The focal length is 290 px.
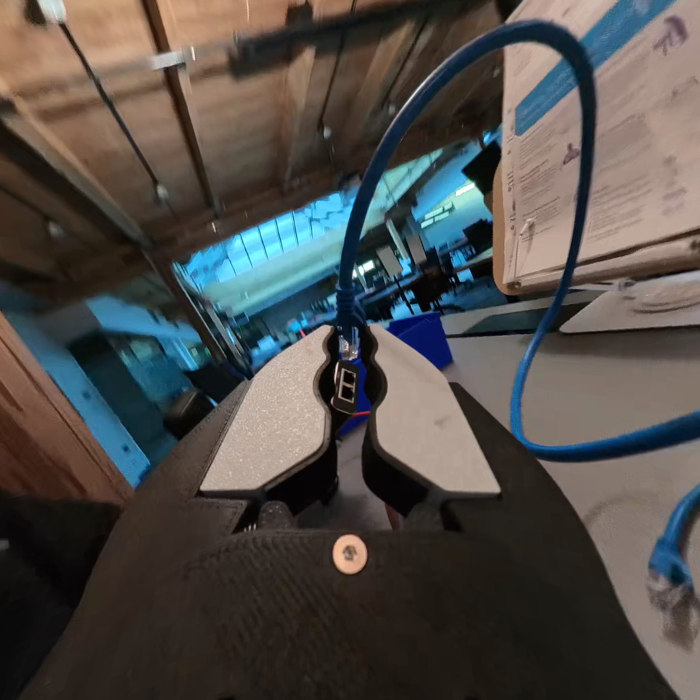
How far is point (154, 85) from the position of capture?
269.0 centimetres

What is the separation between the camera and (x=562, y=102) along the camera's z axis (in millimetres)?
379

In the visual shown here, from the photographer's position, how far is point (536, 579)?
4.7cm

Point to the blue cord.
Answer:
(586, 160)

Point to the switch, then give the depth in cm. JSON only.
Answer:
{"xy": [345, 386], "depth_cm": 23.9}

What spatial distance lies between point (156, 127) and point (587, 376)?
14.192ft

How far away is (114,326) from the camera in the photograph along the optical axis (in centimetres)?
495.8

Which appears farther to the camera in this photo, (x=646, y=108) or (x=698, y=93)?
(x=646, y=108)

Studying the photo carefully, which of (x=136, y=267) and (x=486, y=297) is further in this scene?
(x=136, y=267)

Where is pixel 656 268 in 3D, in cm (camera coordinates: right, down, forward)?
(30.5, -8.1, 29.2)

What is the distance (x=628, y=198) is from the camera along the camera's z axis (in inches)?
12.25

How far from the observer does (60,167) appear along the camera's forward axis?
261.2 cm

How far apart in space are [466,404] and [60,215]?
5.098 metres

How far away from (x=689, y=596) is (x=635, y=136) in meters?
0.400

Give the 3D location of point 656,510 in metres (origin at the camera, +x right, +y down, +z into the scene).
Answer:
(0.192, 0.101, 0.184)

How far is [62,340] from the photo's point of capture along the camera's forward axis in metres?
4.525

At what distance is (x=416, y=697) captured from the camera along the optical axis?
0.037 metres

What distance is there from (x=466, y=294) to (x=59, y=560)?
17.080 ft
